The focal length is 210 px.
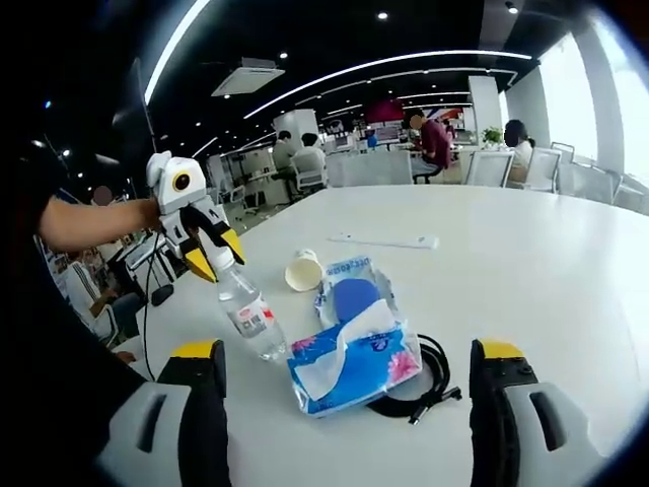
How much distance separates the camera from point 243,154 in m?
4.909

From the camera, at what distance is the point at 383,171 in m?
1.305

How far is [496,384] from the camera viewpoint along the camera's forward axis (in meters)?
0.061

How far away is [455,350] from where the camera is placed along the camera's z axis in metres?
0.236

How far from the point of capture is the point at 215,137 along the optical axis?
4489 mm

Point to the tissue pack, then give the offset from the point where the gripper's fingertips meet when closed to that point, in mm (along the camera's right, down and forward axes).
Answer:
(350, 363), offset (-6, 72, 82)

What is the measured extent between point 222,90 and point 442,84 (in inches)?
202.88

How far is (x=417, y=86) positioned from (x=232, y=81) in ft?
15.067

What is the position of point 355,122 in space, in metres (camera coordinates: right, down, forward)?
(0.177, -2.190, 3.309)

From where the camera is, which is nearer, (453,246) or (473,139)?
(453,246)

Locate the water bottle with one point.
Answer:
(248, 309)

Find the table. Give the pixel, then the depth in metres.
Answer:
(527, 264), 0.335 metres

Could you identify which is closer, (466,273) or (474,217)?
(466,273)

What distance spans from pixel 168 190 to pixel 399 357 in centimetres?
34.7

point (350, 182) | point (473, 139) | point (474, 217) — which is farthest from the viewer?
point (473, 139)

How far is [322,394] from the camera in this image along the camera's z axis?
0.539 ft

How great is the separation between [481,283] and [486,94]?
5.375 meters

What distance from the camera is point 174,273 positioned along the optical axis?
155.0 centimetres

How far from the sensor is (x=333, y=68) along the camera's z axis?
3164 millimetres

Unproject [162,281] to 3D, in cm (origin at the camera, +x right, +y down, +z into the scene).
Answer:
(-163.4, 30.8, 138.3)
